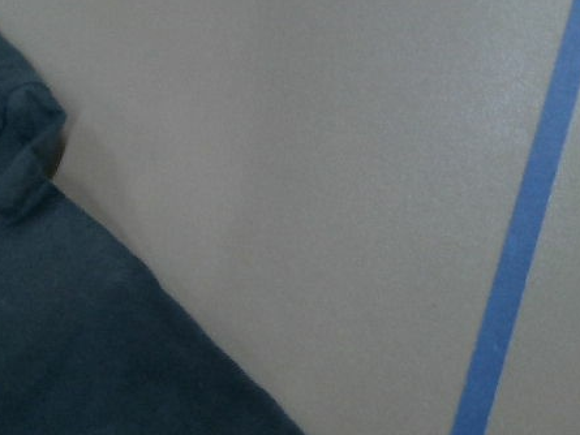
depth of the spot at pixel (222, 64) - 22 cm.
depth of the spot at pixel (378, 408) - 19 cm.
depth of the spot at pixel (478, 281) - 19 cm.
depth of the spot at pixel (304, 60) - 22 cm.
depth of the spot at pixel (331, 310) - 20 cm.
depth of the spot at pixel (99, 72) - 22 cm.
